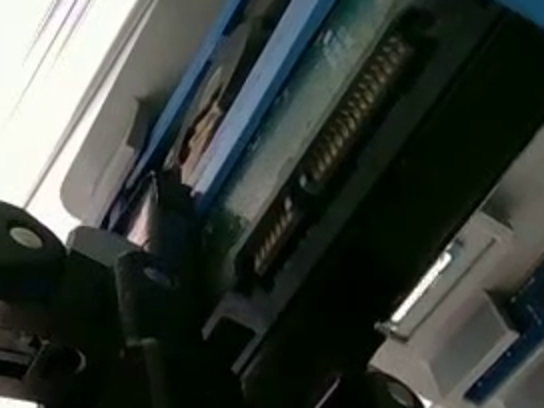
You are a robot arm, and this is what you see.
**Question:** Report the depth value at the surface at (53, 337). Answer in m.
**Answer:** About 0.105 m

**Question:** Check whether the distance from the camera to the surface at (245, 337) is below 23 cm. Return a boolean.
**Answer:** True

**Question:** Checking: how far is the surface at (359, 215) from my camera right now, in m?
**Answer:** About 0.109 m

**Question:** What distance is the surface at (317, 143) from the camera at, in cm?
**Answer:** About 11.7 cm

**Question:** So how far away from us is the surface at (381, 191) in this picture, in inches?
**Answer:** About 4.2 in

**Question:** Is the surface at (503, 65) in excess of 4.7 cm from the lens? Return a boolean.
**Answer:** True

